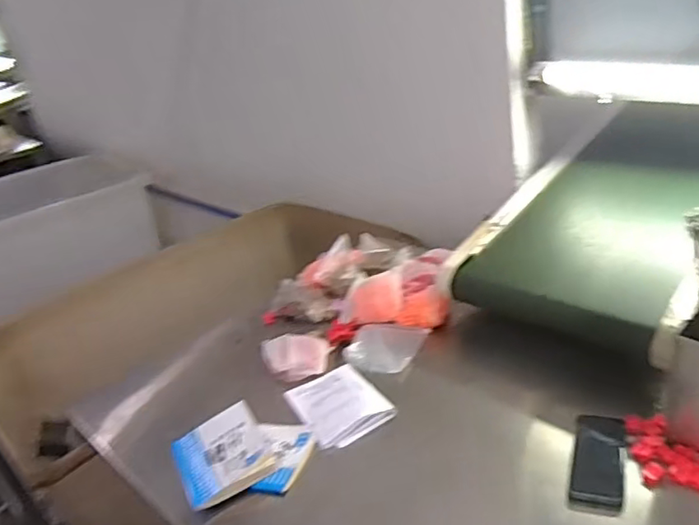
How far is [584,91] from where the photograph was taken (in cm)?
125.5

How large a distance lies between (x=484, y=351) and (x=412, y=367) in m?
0.153

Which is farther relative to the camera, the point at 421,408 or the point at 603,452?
the point at 421,408

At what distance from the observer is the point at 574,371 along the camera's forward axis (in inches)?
43.27

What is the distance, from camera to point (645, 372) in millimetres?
1012

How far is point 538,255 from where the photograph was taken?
1.183 metres

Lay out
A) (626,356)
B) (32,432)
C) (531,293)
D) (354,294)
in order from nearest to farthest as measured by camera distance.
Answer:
(626,356) < (531,293) < (354,294) < (32,432)

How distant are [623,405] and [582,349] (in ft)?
0.428

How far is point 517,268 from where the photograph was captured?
1.171m

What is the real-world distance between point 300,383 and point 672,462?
24.99 inches

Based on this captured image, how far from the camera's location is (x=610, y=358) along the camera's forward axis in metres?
1.058

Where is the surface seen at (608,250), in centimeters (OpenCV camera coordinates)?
(50.2, -2.3, 107.0)

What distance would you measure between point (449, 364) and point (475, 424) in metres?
0.154

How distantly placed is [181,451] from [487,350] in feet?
1.895

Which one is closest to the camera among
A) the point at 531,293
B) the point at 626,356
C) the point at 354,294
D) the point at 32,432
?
the point at 626,356

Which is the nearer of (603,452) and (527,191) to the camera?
(603,452)

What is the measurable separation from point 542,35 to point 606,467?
0.985m

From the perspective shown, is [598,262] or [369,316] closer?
[598,262]

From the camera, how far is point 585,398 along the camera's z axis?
1.090 metres

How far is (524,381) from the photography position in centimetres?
114.3

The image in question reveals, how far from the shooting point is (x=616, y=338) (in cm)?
105.1

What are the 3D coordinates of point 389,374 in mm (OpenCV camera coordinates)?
(81, 211, 1090)

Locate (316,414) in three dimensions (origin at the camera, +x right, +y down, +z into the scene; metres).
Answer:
(-0.050, 0.267, 1.035)
